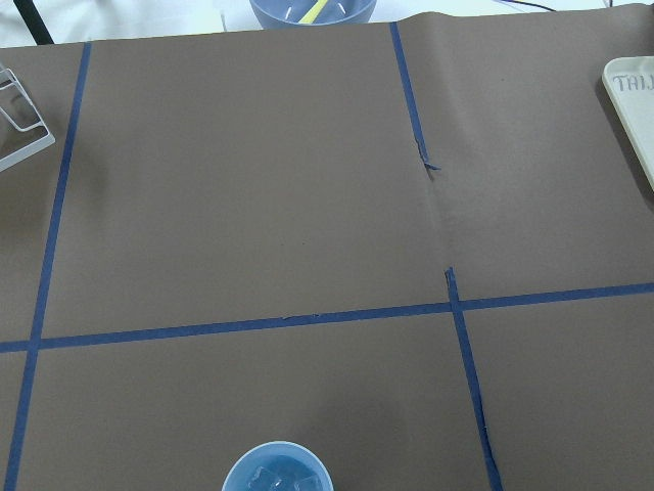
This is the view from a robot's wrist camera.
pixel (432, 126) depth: 22 in.
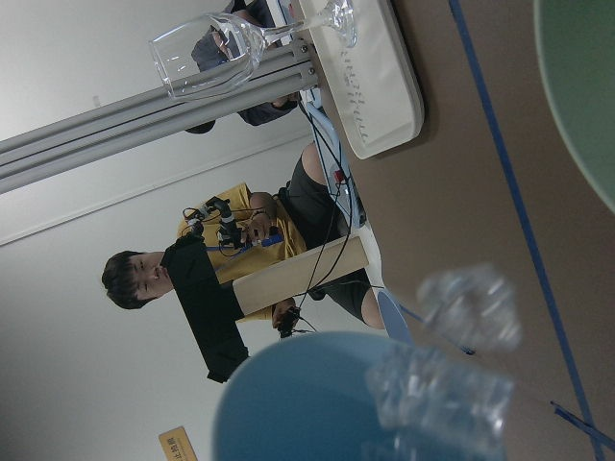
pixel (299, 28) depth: 18 in.
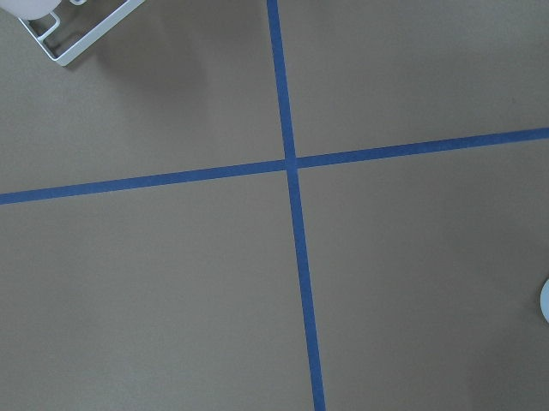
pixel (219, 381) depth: 14 in.
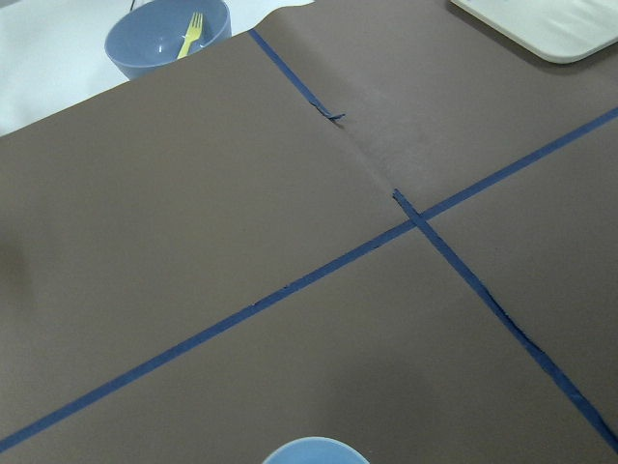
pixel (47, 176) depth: 21 in.
